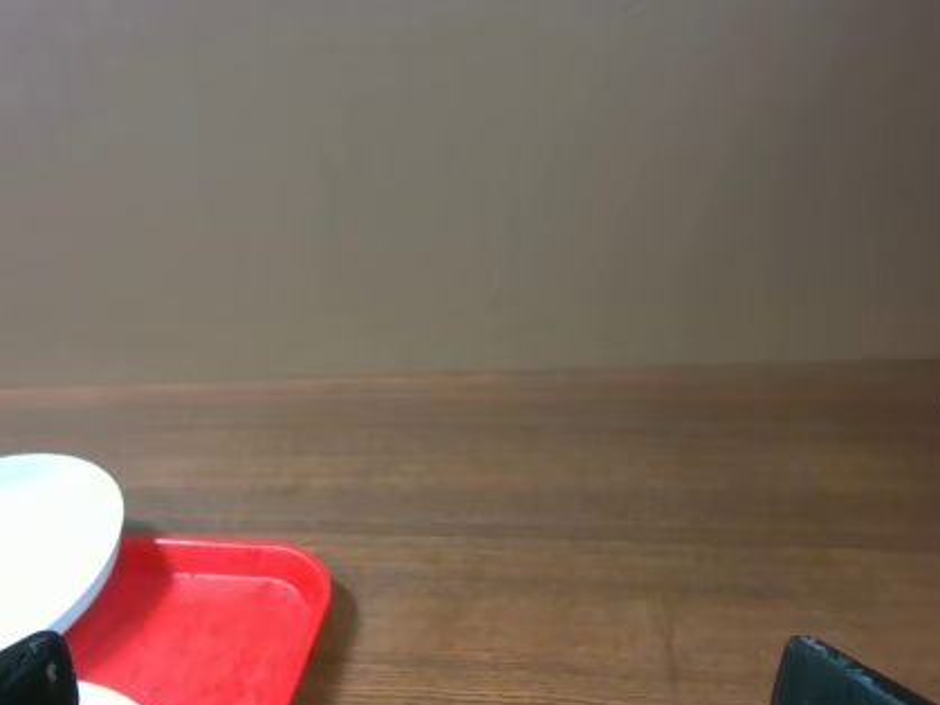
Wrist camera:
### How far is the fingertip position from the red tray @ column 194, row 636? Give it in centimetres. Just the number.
29.7

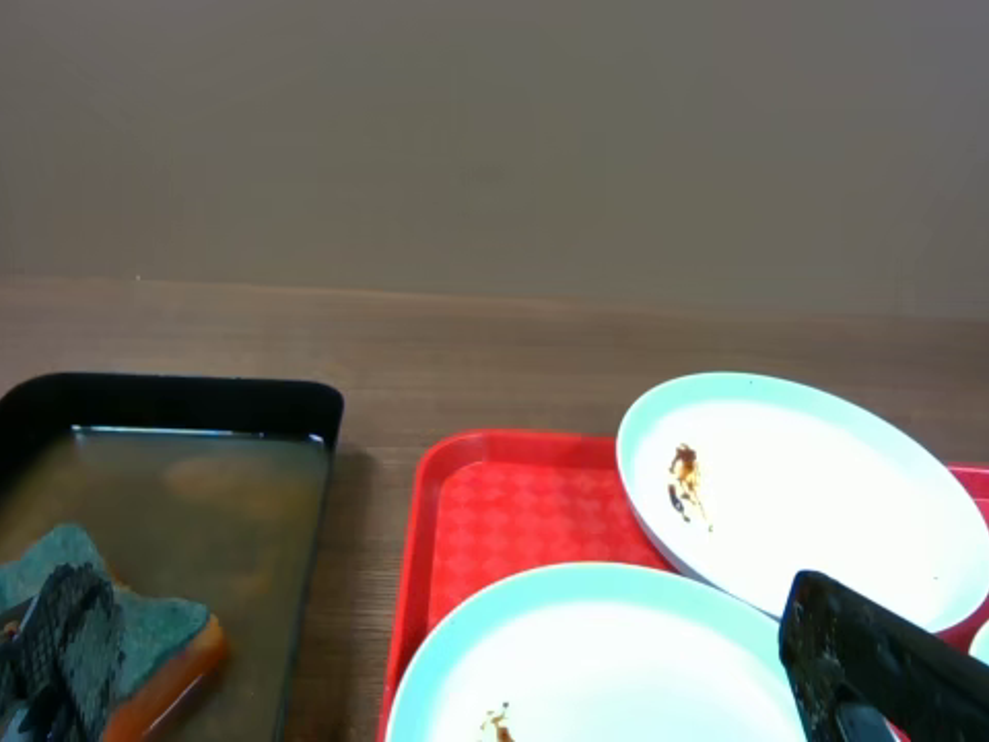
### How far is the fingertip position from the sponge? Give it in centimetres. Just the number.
19.3

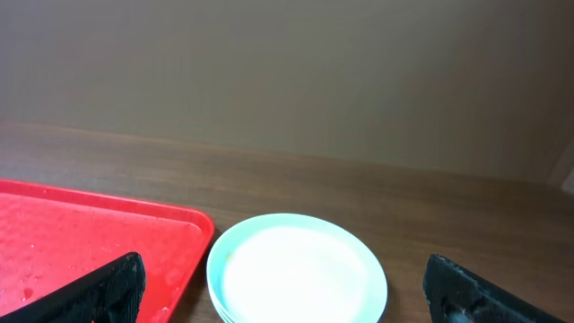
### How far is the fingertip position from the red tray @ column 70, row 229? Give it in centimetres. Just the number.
37.3

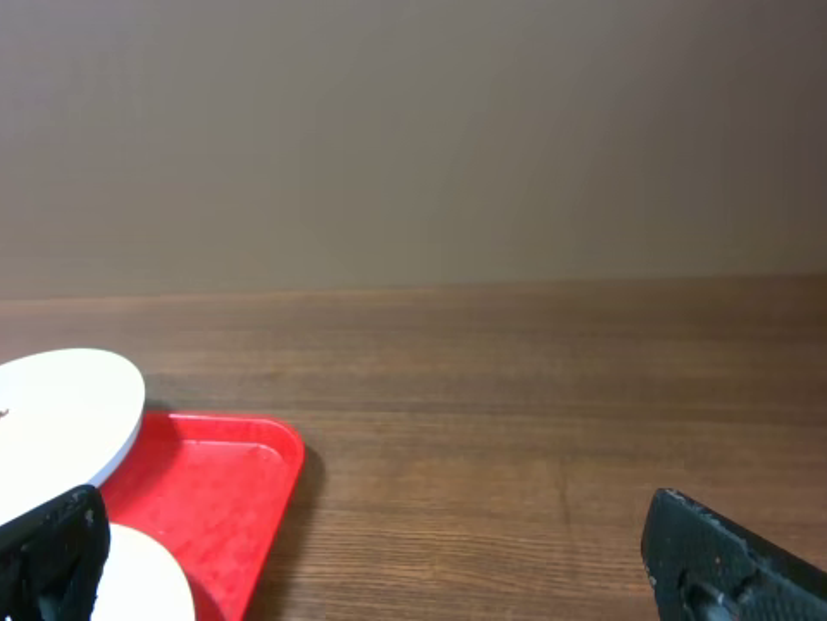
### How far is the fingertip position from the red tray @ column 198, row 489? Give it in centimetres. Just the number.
29.7

